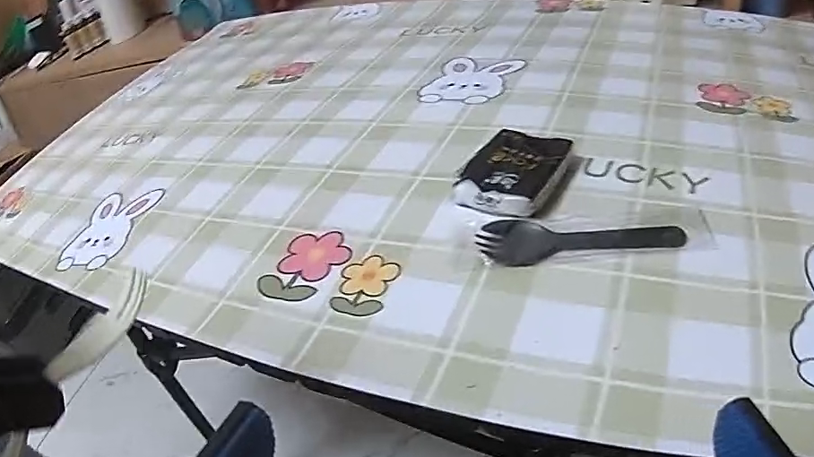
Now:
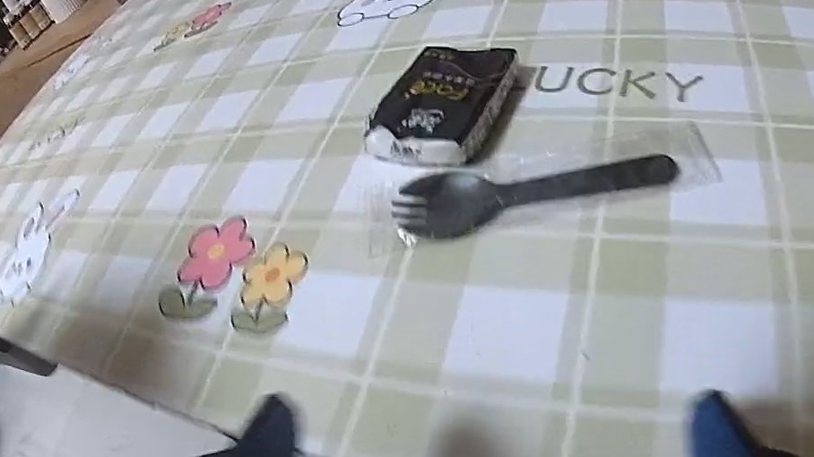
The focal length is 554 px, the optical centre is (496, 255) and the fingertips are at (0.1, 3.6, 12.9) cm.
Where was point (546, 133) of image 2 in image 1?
[591, 204]
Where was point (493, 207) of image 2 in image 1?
[552, 248]
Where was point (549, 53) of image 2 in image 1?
[594, 148]
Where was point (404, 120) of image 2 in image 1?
[487, 178]
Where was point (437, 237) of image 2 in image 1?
[509, 263]
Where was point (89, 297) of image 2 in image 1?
[179, 274]
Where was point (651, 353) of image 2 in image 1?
[662, 351]
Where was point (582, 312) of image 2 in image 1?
[613, 321]
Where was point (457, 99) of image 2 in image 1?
[529, 169]
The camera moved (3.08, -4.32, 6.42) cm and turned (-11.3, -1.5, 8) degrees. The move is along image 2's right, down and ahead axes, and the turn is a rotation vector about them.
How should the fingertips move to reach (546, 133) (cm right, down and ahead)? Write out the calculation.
Match in image 1: (591, 204)
Lens distortion: small
Corrected for the turn = (591, 204) rotated by (11.3, 1.5, -8) degrees = (594, 75)
Parallax in y = 75 - 133 = -58 px
Pixels from centre = 75 - 255 = -180 px
Depth = (focal length * move down - pixels from centre * move ahead) / parallax = (554 * (-4.32) - (-180) * 6.42) / (-58) = (-2393.28 - (-1155.6)) / (-58) = -1237.68 / (-58) = 21.3 cm
Right of the camera = (x - centre x) * depth / focal length = (546 - 496) * 21.3 / 554 = 1.9 cm
Down from the camera = (y - centre y) * depth / focal length = (133 - 255) * 21.3 / 554 = -4.7 cm
From the fingertips = (right, down, depth) - fingertips = (1.9, -4.7, 21.3) - (0.1, 3.6, 12.9) = (1.8, -8.3, 8.4) cm
Between the fingers? no
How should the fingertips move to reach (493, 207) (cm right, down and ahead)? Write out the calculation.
Match in image 1: (552, 248)
Lens distortion: small
Corrected for the turn = (552, 248) rotated by (11.3, 1.5, -8) degrees = (559, 128)
Parallax in y = 128 - 207 = -79 px
Pixels from centre = 128 - 255 = -127 px
Depth = (focal length * move down - pixels from centre * move ahead) / parallax = (554 * (-4.32) - (-127) * 6.42) / (-79) = (-2393.28 - (-815.34)) / (-79) = -1577.94 / (-79) = 20.0 cm
Right of the camera = (x - centre x) * depth / focal length = (493 - 496) * 20.0 / 554 = -0.1 cm
Down from the camera = (y - centre y) * depth / focal length = (207 - 255) * 20.0 / 554 = -1.7 cm
From the fingertips = (right, down, depth) - fingertips = (-0.1, -1.7, 20.0) - (0.1, 3.6, 12.9) = (-0.2, -5.3, 7.1) cm
Between the fingers? no
